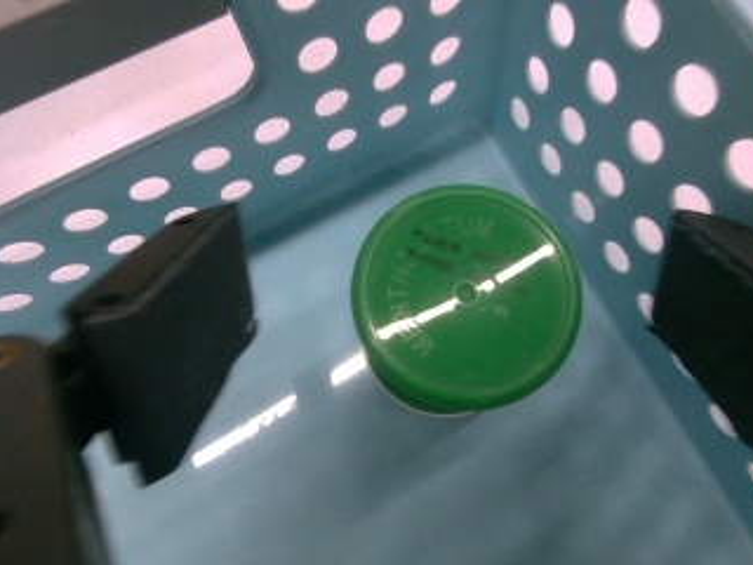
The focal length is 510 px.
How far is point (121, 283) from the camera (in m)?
0.069
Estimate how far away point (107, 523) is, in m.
0.127
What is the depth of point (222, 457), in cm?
13.1
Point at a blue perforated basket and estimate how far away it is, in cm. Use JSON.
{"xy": [636, 109], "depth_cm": 9.6}
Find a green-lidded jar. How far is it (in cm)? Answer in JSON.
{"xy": [464, 274], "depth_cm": 8.9}
